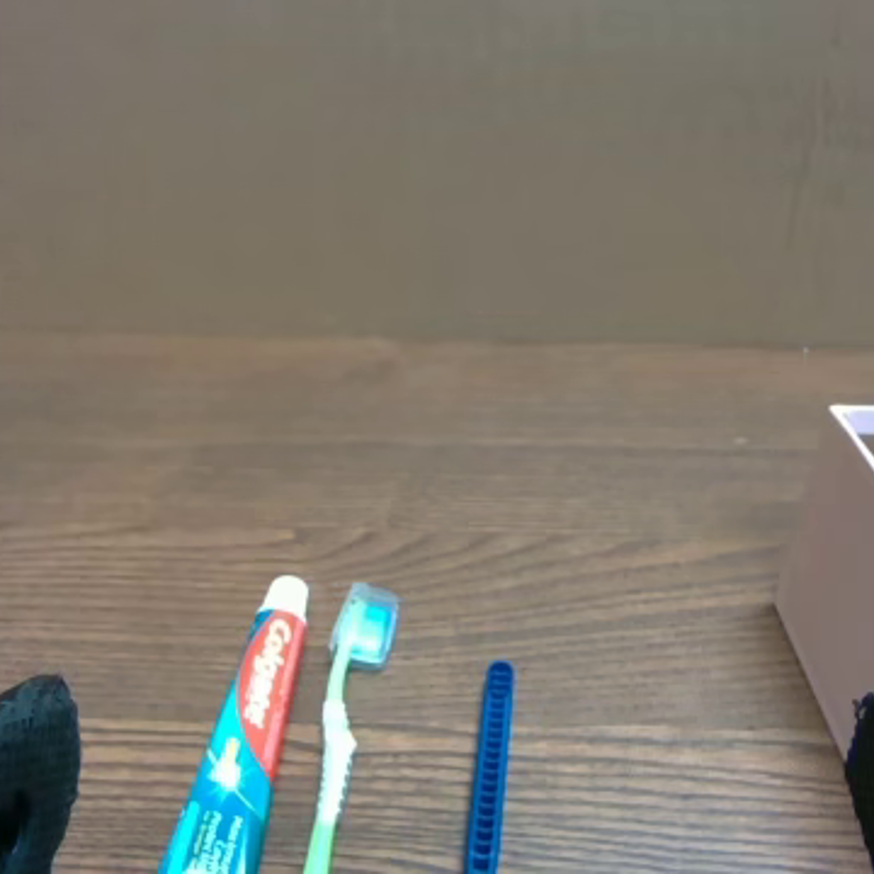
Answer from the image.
Which side should the gripper move toward to increase its distance from the toothbrush at 367,615?
right
On the screen, to get to the toothbrush at 367,615, which vertical direction does the toothpaste tube at 217,838 need to take?
up
Looking at this shot, are the fingertips on the right side of the toothpaste tube at 217,838? Reply YES or NO.
YES
